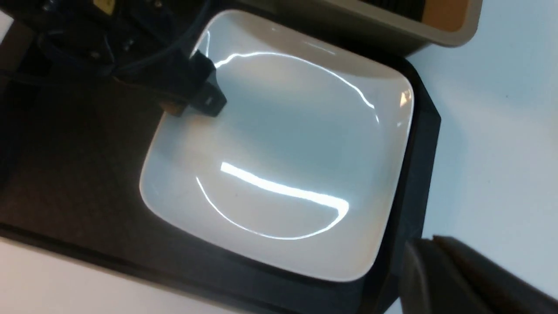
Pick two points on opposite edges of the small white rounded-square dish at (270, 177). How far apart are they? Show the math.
Actual size ≈ 24.4 cm
Edge pixels: (242, 255), (324, 42)
Size in pixels = √((324 − 242)² + (255 − 42)²) = 228 px
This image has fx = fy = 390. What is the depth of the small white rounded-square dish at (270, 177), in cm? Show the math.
Depth = focal length × actual size / size in pixels = 390 × 24.4 / 228 = 41.7 cm
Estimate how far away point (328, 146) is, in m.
0.42
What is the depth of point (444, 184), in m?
0.44
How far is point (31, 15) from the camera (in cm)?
22.2
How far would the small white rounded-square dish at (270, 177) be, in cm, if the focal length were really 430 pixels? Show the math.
Depth = focal length × actual size / size in pixels = 430 × 24.4 / 228 = 46.0 cm
